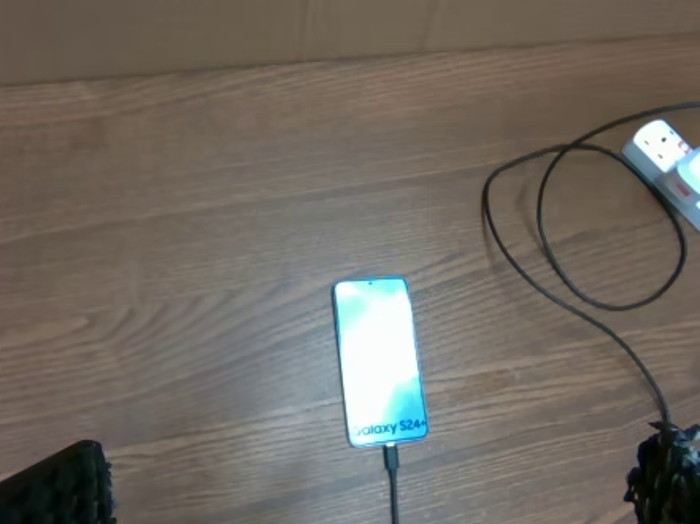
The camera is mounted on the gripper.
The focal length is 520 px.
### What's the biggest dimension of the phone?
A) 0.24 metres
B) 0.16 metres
B) 0.16 metres

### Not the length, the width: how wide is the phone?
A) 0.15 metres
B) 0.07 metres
B) 0.07 metres

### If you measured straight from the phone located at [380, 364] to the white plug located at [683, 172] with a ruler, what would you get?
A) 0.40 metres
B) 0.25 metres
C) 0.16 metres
A) 0.40 metres

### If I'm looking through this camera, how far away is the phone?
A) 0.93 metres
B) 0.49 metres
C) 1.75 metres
B) 0.49 metres

